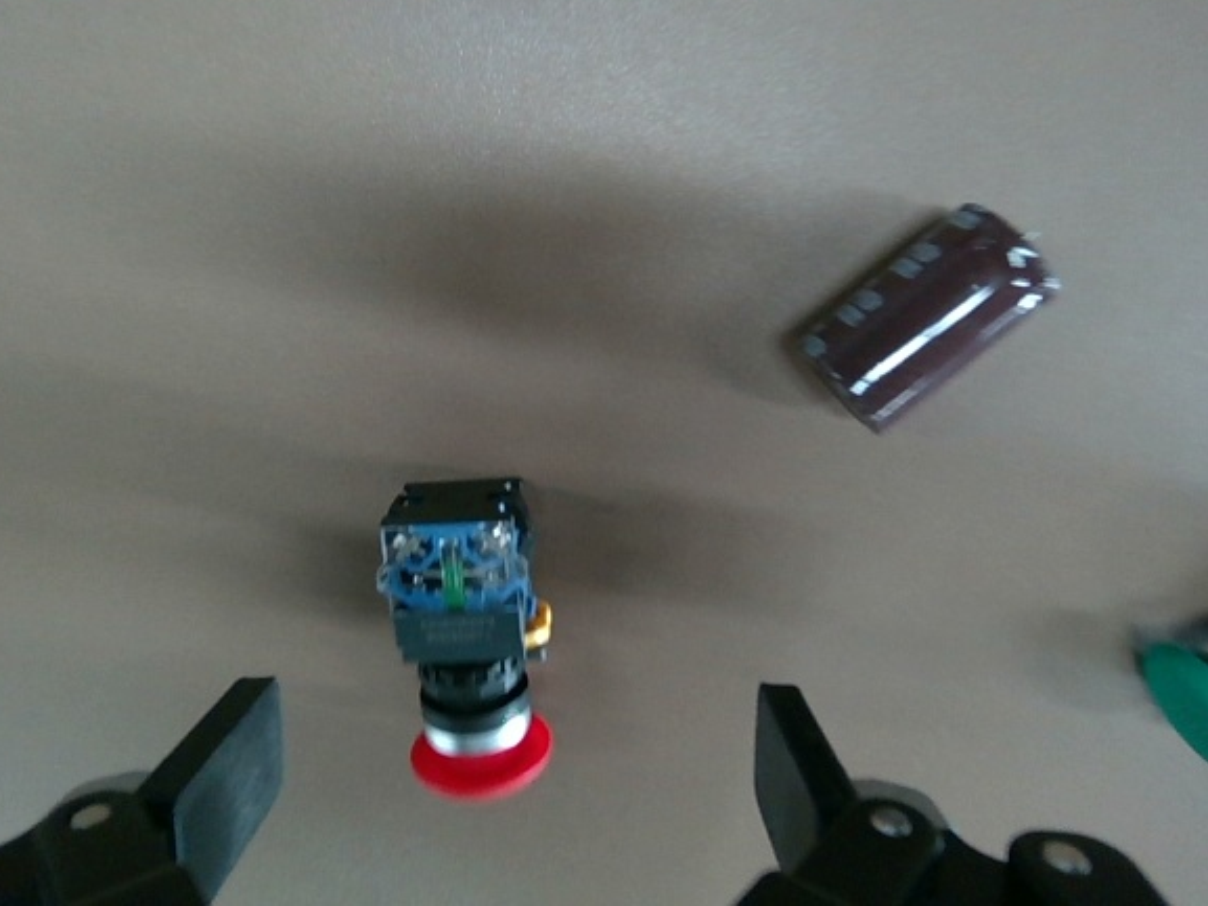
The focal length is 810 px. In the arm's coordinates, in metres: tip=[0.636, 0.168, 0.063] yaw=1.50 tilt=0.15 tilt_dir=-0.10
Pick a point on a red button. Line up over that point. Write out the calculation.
Red button: pixel (459, 639)
Where the gripper would land: (535, 594)
Offset right in the picture: about -0.019 m
Offset up in the picture: about -0.008 m
Picture right, in the arm's axes = (cos(yaw), sin(yaw)) = (cos(1.50), sin(1.50)) = (0.071, 0.997)
Picture up, in the arm's axes = (-sin(yaw), cos(yaw)) = (-0.997, 0.071)
Move = offset right * picture right + offset up * picture up = -0.019 * (0.071, 0.997) + (-0.008) * (-0.997, 0.071) = (0.007, -0.020) m
New position = tip + move = (0.636, 0.168) + (0.007, -0.020) = (0.643, 0.148) m
Distance to move = sqrt(0.007^2 + (-0.020)^2) = 0.021 m
Lined up to begin with (within 0.02 m)? 0.021 >= 0.02, so no
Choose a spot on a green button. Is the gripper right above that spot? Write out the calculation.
Green button: pixel (1192, 697)
Where the gripper would land: (535, 594)
Offset right in the picture: about 0.179 m
Offset up in the picture: about -0.035 m
Picture right, in the arm's axes = (cos(yaw), sin(yaw)) = (cos(1.50), sin(1.50)) = (0.071, 0.997)
Picture up, in the arm's axes = (-sin(yaw), cos(yaw)) = (-0.997, 0.071)
Move = offset right * picture right + offset up * picture up = 0.179 * (0.071, 0.997) + (-0.035) * (-0.997, 0.071) = (0.048, 0.176) m
New position = tip + move = (0.636, 0.168) + (0.048, 0.176) = (0.684, 0.344) m
Distance to move = sqrt(0.048^2 + 0.176^2) = 0.182 m
Lined up (within 0.02 m)? 0.182 >= 0.02, so no
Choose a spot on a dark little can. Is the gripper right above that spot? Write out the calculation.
Dark little can: pixel (924, 314)
Where the gripper would land: (535, 594)
Offset right in the picture: about 0.090 m
Offset up in the picture: about 0.072 m
Picture right, in the arm's axes = (cos(yaw), sin(yaw)) = (cos(1.50), sin(1.50)) = (0.071, 0.997)
Picture up, in the arm's axes = (-sin(yaw), cos(yaw)) = (-0.997, 0.071)
Move = offset right * picture right + offset up * picture up = 0.090 * (0.071, 0.997) + 0.072 * (-0.997, 0.071) = (-0.065, 0.095) m
New position = tip + move = (0.636, 0.168) + (-0.065, 0.095) = (0.571, 0.263) m
Distance to move = sqrt((-0.065)^2 + 0.095^2) = 0.115 m
Lined up (within 0.02 m)? 0.115 >= 0.02, so no
